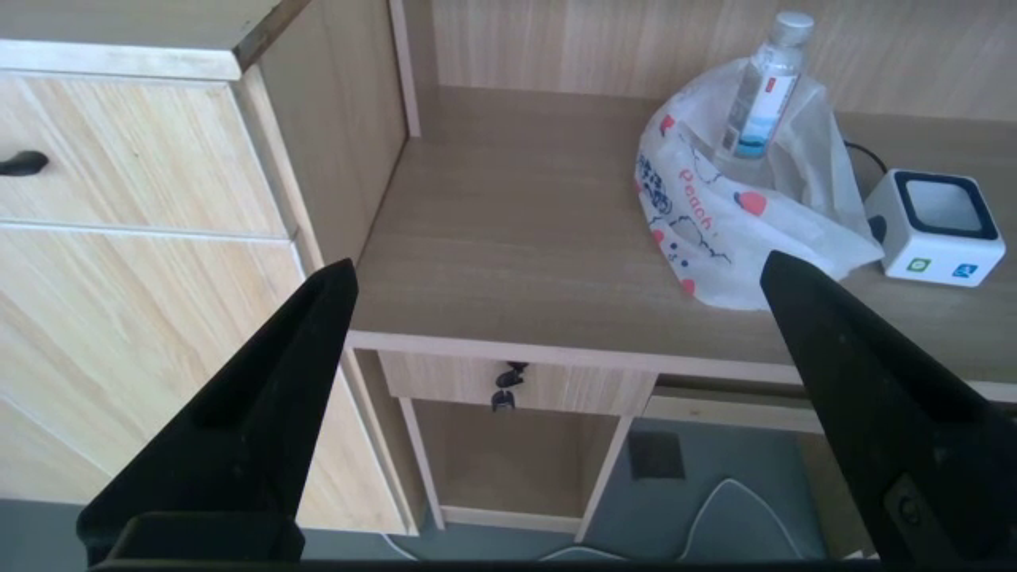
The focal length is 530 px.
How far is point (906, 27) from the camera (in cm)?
63.6
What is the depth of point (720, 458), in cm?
113.2
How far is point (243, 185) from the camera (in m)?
0.364
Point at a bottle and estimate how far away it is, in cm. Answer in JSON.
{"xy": [774, 65], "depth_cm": 52.3}
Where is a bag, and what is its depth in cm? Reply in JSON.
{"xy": [722, 221], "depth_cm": 47.9}
